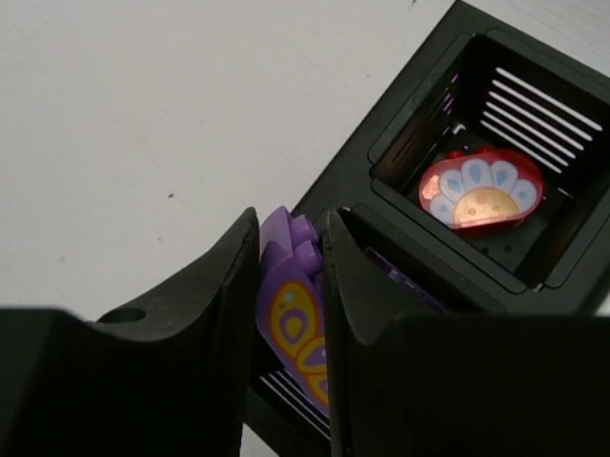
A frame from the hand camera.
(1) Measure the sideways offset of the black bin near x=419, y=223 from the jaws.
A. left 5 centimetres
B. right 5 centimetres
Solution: B.
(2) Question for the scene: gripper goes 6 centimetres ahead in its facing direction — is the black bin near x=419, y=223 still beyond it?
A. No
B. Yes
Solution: A.
